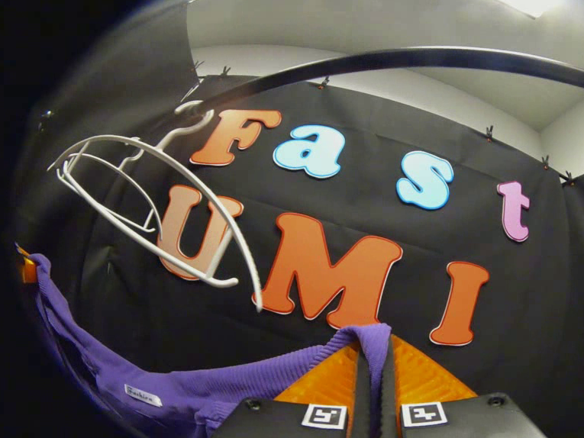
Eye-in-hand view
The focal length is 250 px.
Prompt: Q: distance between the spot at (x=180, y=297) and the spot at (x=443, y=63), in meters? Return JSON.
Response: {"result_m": 0.822}

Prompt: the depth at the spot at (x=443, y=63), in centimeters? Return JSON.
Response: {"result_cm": 10.6}

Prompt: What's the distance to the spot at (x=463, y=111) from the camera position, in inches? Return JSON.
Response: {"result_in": 66.1}

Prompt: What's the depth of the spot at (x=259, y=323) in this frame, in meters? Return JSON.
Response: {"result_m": 0.639}

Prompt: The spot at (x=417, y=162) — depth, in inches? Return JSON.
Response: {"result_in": 31.1}

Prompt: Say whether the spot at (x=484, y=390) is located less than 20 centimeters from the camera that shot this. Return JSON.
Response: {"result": false}

